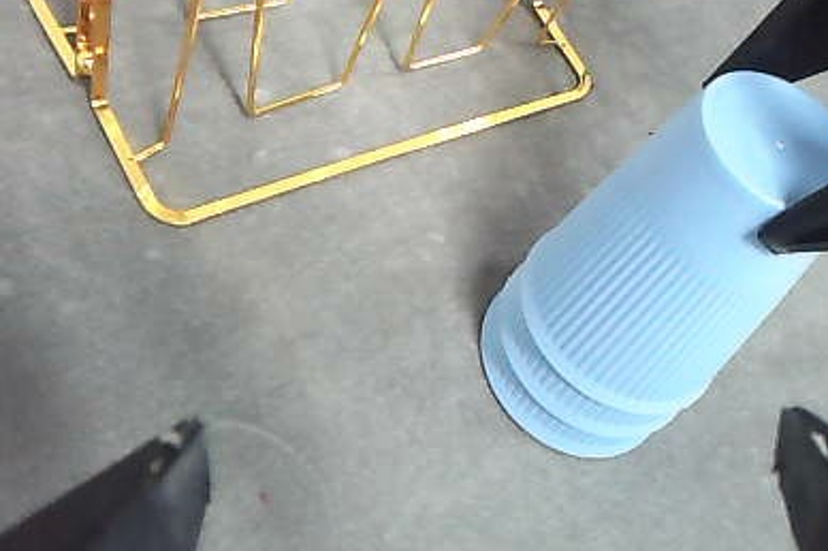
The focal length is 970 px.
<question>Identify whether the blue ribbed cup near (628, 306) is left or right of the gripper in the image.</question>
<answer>right</answer>
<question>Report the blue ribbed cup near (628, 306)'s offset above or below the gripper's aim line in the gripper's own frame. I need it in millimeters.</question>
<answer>down 65 millimeters</answer>
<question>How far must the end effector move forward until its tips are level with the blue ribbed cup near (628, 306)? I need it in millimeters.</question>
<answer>roughly 173 millimeters</answer>
